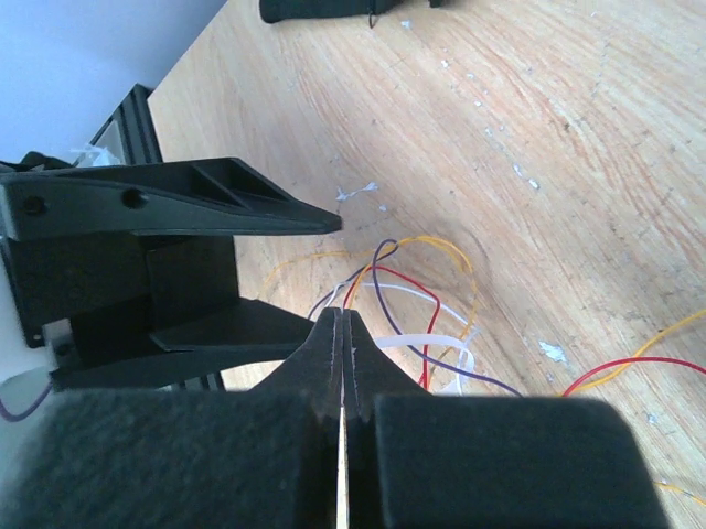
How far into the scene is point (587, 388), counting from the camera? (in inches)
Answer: Estimated at 9.1 inches.
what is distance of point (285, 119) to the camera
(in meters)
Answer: Looks like 0.434 meters.
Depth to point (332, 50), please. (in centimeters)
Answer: 42.1 centimeters or so.
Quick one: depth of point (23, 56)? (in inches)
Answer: Approximately 22.5 inches.
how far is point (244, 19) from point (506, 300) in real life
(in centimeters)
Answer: Somewhere around 47.7 centimeters.
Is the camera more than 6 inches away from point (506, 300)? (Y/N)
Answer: Y
